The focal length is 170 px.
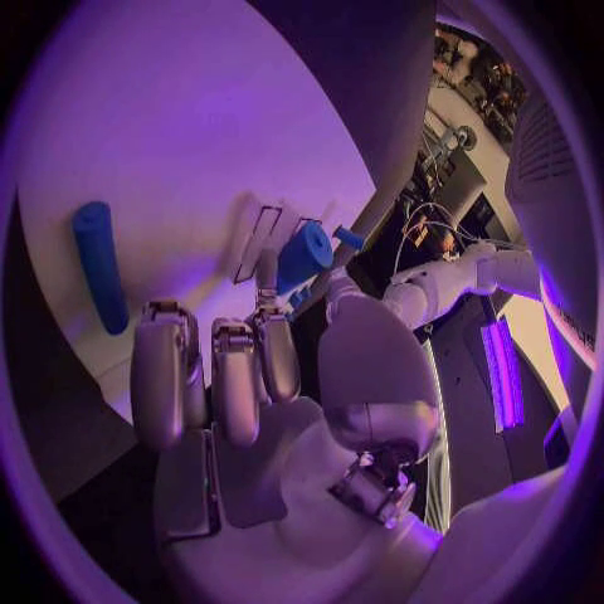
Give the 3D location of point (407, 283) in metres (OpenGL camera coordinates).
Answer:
(0.245, 0.033, -0.334)

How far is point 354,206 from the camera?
25.0cm

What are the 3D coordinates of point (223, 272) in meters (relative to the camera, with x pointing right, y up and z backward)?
(-0.058, 0.018, -0.122)

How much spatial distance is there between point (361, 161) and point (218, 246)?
174 mm

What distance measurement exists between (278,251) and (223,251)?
4.3 cm

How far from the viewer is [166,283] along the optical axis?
83 mm

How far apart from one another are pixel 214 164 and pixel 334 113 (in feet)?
0.285

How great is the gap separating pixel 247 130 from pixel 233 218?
0.044 meters

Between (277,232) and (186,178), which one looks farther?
(277,232)

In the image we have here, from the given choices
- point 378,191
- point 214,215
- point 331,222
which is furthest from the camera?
point 378,191

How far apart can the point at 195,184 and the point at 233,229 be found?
1.58 inches

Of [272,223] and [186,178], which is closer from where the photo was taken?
[186,178]

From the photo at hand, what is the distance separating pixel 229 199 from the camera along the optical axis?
83 millimetres

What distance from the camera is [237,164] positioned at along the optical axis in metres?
0.072

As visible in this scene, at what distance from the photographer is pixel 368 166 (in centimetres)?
18.4

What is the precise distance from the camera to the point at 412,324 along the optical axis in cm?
30.3

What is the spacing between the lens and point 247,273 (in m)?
0.127

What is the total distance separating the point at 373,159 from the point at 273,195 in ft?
0.533

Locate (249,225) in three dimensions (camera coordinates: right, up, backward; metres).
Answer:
(-0.030, 0.038, -0.098)

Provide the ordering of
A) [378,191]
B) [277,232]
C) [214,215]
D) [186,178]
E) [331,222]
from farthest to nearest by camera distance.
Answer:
[378,191] > [331,222] > [277,232] > [214,215] > [186,178]

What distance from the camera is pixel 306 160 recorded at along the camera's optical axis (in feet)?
0.347

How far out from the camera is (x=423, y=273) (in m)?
0.328

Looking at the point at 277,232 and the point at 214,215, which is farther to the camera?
the point at 277,232
